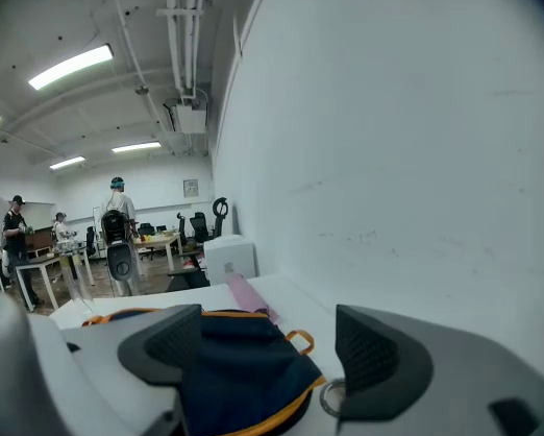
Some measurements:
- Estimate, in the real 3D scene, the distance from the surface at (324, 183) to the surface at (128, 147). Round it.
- 15 feet
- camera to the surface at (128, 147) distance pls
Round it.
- 9 feet
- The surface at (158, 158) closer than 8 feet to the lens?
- no
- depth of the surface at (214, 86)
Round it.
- 7 feet
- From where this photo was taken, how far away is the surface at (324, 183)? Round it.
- 1 foot
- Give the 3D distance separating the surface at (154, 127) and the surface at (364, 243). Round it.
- 15 feet
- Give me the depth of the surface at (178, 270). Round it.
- 3 feet
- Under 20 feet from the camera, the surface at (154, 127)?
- yes
